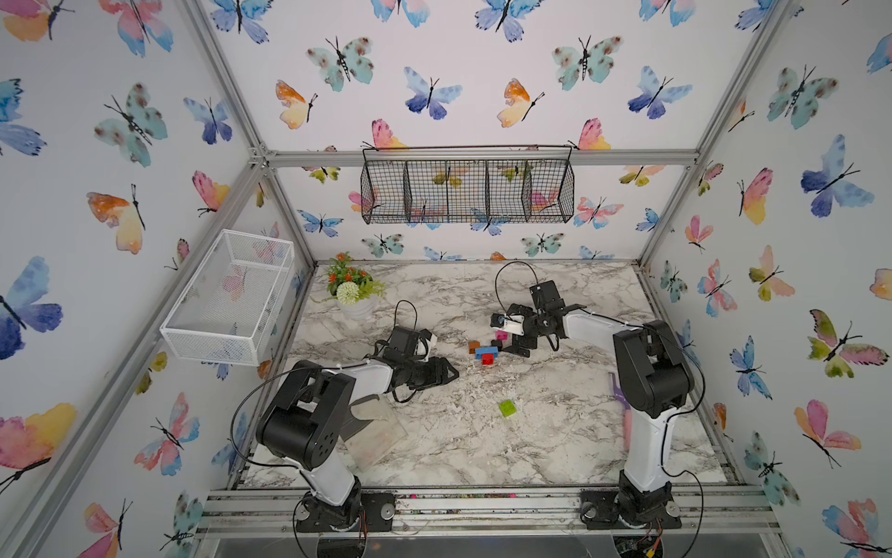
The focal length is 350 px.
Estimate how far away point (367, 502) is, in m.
0.76
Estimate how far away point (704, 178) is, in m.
0.97
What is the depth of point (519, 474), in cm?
80.9
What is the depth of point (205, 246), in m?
0.71
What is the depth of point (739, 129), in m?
0.85
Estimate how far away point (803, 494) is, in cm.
69.9
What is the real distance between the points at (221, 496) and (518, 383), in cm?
74.1
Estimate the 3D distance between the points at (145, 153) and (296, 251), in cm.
54.7
